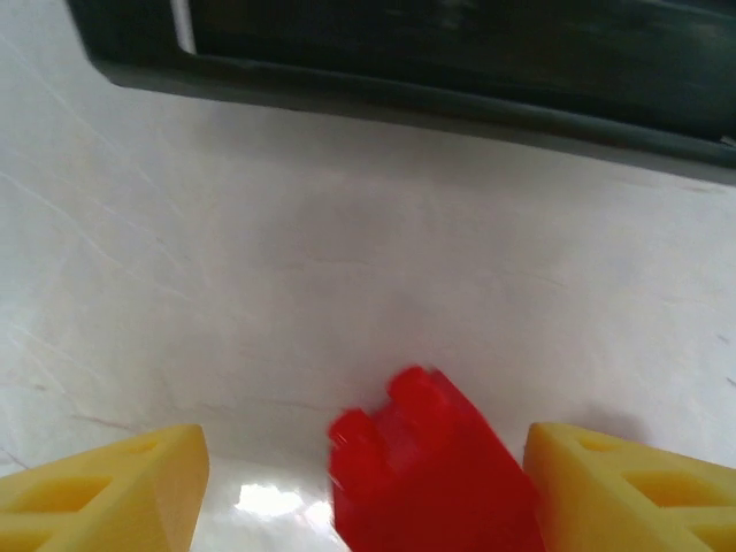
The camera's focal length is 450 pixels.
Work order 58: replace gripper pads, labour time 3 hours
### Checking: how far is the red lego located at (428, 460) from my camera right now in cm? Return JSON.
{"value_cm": 7.6}

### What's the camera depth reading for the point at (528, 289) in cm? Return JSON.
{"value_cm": 10.7}

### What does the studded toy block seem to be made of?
It seems to be made of plastic.

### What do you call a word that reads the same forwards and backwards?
A palindrome

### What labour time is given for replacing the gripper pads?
3 hours

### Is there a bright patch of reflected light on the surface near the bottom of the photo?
Yes, there is.

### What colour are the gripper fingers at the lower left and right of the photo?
The gripper fingers are yellow.

